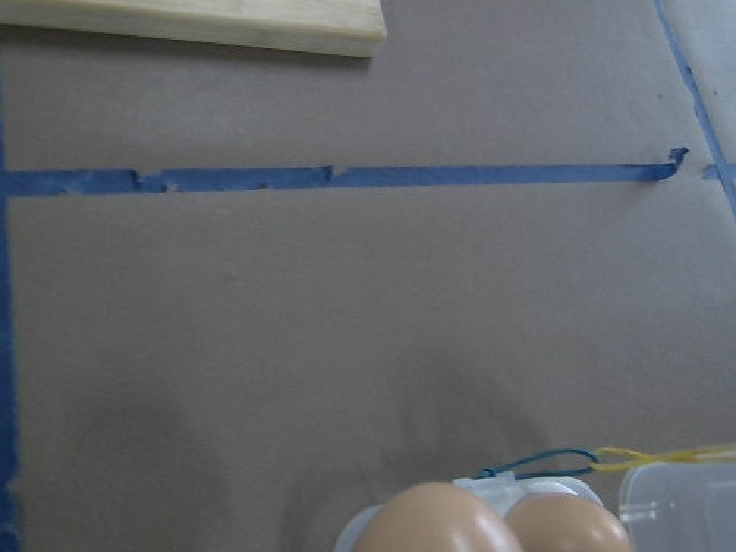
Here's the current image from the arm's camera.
### In this picture, how far from the camera is pixel [232, 447] in metres? Number only.
0.247

### I want to know how far pixel [453, 208] is from the camera. (Unit: metres) Number only.
0.323

### Identify whichever of pixel [8, 205] and pixel [387, 38] lies farther from the camera.
pixel [387, 38]

### distance from camera to pixel [310, 133] in metres? Number only.
0.303

### Between pixel [310, 133] and pixel [60, 103], what's the distance in metres? Number only.
0.100

